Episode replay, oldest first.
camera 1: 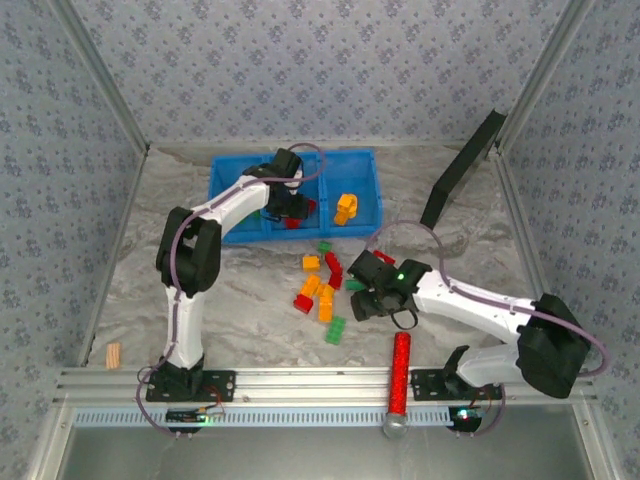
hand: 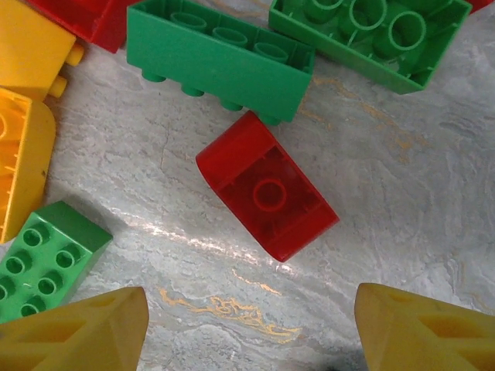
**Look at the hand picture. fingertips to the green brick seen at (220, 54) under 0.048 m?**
No

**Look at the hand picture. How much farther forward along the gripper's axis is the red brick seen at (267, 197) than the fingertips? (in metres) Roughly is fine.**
0.04 m

